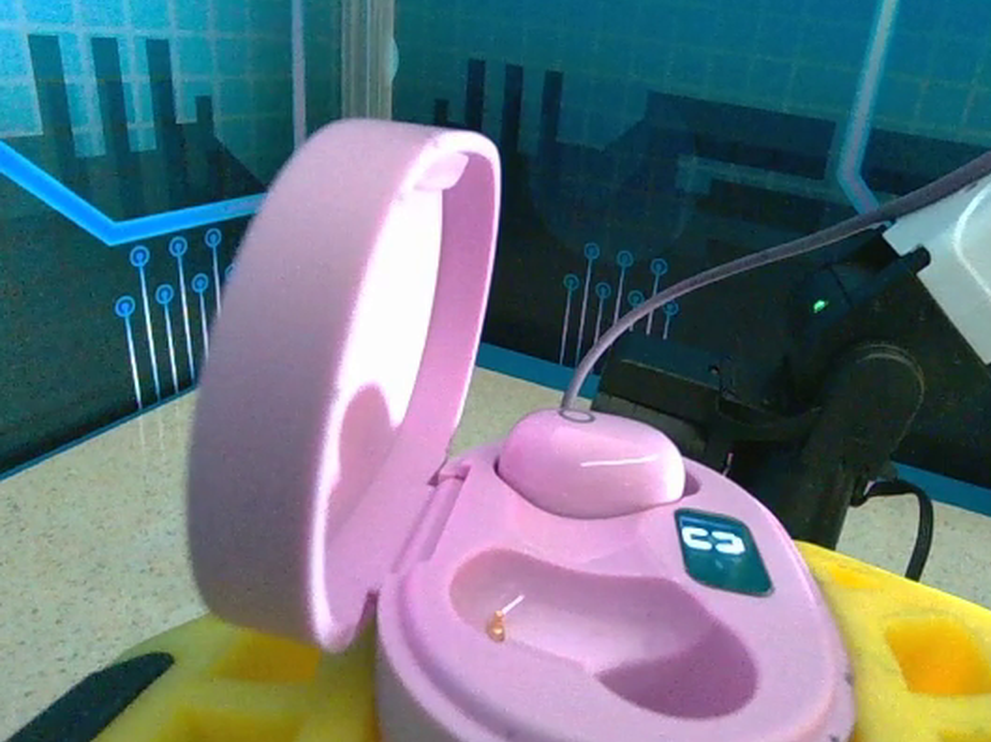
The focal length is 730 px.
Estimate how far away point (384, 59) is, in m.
0.756
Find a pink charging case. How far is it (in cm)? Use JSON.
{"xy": [581, 598], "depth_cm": 7.6}
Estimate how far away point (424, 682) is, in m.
0.061
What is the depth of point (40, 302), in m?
0.532
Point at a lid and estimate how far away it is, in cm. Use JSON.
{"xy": [334, 379], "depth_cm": 5.5}
